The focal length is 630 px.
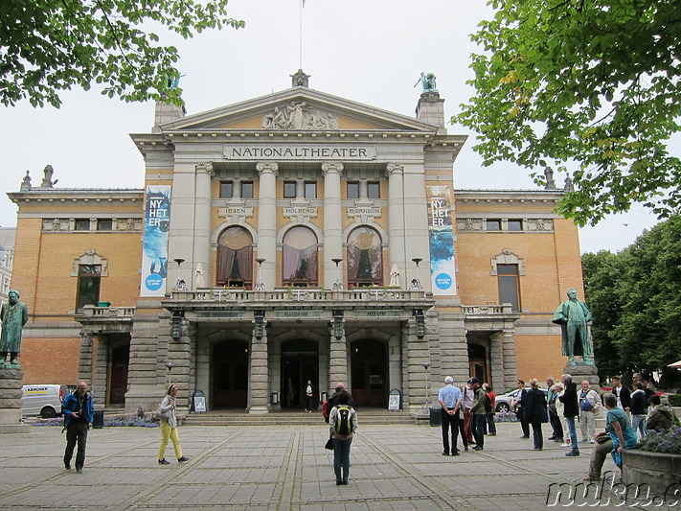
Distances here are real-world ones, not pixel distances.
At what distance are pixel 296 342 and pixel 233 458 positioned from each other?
20542 millimetres

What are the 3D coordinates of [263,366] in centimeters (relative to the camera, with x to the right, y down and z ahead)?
(-391, 567, 3226)

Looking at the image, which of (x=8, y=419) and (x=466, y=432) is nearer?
(x=466, y=432)

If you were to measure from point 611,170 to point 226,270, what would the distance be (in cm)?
2739

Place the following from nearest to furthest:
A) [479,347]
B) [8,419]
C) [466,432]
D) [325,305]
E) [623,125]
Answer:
[623,125] < [466,432] < [8,419] < [325,305] < [479,347]

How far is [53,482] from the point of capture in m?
12.2

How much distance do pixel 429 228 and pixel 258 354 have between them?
13.0 m

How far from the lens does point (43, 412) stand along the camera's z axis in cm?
3464

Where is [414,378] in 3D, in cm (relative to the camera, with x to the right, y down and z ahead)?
(383, 638, 3290)

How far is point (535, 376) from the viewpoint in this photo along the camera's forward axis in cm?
4228

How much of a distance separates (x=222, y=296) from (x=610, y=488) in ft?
83.0

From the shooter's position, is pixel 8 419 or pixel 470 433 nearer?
pixel 470 433

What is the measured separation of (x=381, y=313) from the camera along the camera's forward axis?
3336 centimetres

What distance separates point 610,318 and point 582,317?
120 ft

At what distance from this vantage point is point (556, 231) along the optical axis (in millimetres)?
44512

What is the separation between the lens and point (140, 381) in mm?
35705

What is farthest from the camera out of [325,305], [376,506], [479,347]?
[479,347]

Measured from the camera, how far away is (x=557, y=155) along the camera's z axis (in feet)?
44.8

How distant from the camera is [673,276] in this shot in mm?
44505

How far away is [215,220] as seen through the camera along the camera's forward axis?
38.4 meters

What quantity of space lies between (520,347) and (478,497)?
3371 cm

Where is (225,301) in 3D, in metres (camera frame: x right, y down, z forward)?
(-5.97, 2.39, 32.80)

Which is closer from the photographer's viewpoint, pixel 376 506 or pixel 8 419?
pixel 376 506
